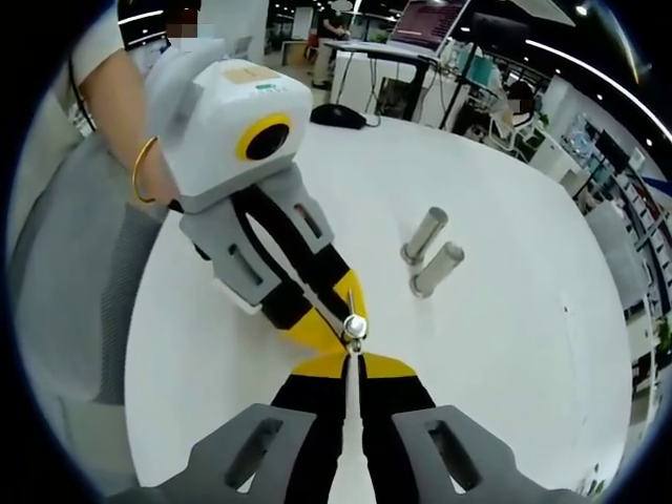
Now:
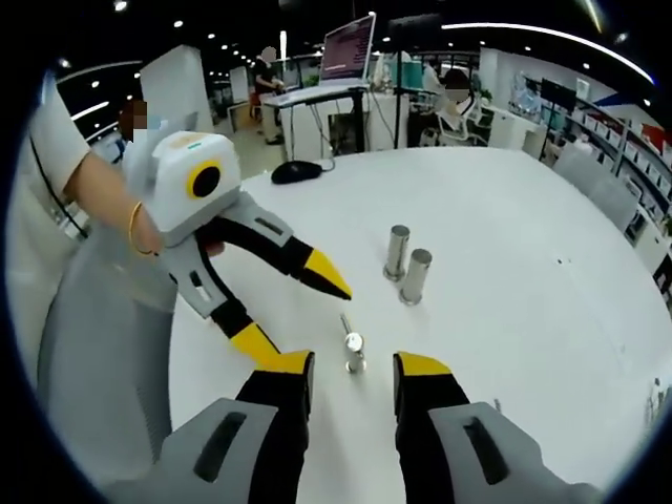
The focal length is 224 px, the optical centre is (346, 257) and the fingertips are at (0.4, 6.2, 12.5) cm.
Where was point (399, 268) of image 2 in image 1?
[420, 252]
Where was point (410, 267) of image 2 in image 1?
[435, 257]
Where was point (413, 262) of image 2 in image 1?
[442, 254]
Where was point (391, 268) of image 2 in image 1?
[411, 249]
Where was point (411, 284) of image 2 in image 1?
[428, 275]
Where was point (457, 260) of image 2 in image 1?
[475, 268]
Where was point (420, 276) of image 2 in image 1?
[443, 271]
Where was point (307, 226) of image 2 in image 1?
[336, 178]
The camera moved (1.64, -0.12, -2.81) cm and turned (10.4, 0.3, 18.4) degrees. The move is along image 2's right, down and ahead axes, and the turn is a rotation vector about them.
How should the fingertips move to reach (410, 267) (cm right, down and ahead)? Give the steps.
In image 1: (435, 257)
Lens distortion: too large to triangulate
Depth ≈ 20.0 cm
Right of the camera ≈ 5.9 cm
Down from the camera ≈ 0.9 cm
From the fingertips = (right, down, depth) - fingertips = (5.9, 0.9, 20.0) - (0.4, 6.2, 12.5) = (5.5, -5.3, 7.5) cm
Between the fingers? no
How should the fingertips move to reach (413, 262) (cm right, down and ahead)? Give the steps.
In image 1: (442, 254)
Lens distortion: too large to triangulate
Depth ≈ 19.1 cm
Right of the camera ≈ 5.9 cm
Down from the camera ≈ 0.5 cm
From the fingertips = (right, down, depth) - fingertips = (5.9, 0.5, 19.1) - (0.4, 6.2, 12.5) = (5.5, -5.7, 6.6) cm
Between the fingers? no
